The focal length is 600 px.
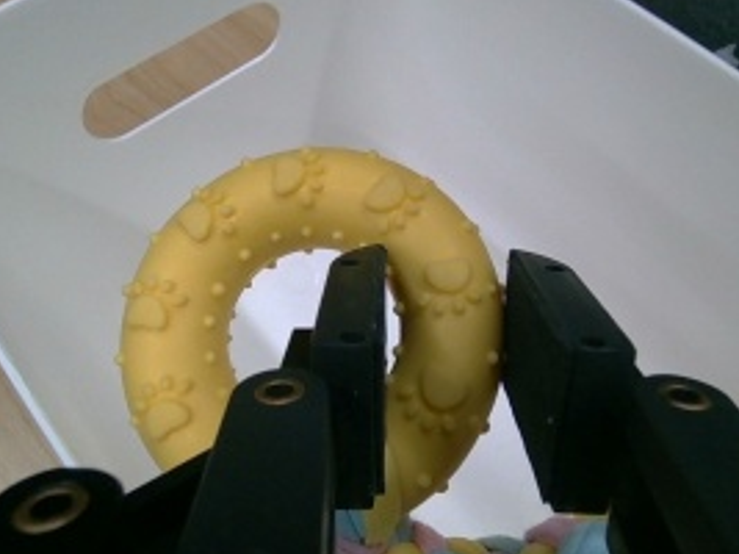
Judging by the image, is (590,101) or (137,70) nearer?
(590,101)

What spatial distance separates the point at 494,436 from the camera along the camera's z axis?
10.15 inches

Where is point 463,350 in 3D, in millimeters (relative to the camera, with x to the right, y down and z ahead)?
(15, 12, 95)

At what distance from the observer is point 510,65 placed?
21.6cm

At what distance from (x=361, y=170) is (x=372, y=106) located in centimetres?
19.3

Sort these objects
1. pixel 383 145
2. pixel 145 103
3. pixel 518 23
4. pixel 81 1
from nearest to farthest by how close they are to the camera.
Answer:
pixel 81 1 < pixel 518 23 < pixel 383 145 < pixel 145 103

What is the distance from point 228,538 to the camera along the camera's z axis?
0.05 m

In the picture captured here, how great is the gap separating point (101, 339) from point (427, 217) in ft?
0.61

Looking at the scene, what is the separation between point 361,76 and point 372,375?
22.1cm

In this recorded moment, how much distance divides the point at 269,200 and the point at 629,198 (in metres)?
0.15

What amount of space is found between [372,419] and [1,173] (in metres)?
0.17

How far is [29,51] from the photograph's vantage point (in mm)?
179

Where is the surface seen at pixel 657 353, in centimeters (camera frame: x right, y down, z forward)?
(11.8, 3.1, 24.1)

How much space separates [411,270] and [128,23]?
14.9 cm

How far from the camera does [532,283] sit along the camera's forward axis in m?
0.09

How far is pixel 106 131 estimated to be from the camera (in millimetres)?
337

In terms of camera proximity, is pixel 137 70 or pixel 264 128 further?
pixel 137 70

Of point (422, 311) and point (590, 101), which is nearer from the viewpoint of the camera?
point (422, 311)

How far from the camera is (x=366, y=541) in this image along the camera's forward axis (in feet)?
0.30

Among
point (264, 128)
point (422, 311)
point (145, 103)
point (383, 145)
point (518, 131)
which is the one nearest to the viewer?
point (422, 311)

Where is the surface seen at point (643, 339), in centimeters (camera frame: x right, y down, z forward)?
(11.4, 2.6, 24.4)

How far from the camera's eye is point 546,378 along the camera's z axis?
3.12 inches

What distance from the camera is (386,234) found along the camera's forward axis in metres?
0.10
